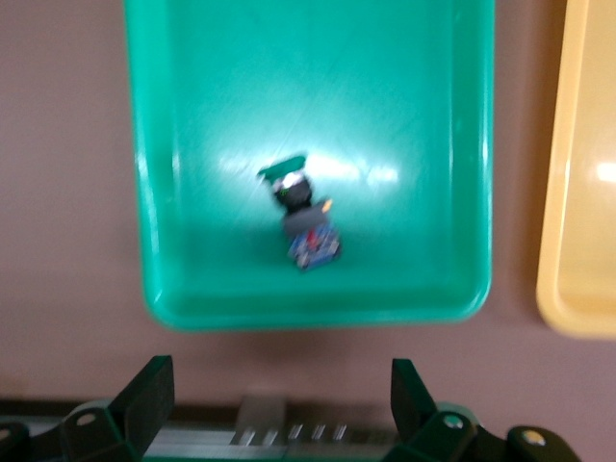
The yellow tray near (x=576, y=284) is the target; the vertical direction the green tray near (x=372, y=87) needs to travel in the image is down.
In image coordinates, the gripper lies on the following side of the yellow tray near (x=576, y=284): left.
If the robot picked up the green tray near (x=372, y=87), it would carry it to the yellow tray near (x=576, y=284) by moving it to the right in the frame.
